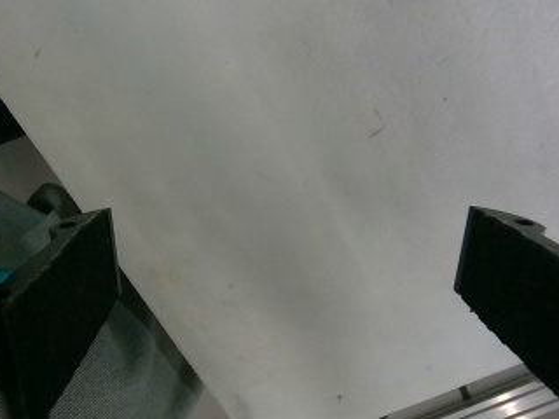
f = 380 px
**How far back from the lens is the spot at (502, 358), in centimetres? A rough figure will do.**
15cm

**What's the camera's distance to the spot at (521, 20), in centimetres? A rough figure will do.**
12cm

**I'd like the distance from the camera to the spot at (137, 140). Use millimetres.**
117mm

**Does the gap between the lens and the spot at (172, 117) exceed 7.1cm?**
yes

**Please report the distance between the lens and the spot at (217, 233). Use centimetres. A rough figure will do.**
13cm

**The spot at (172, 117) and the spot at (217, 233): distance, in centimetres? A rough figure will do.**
4cm

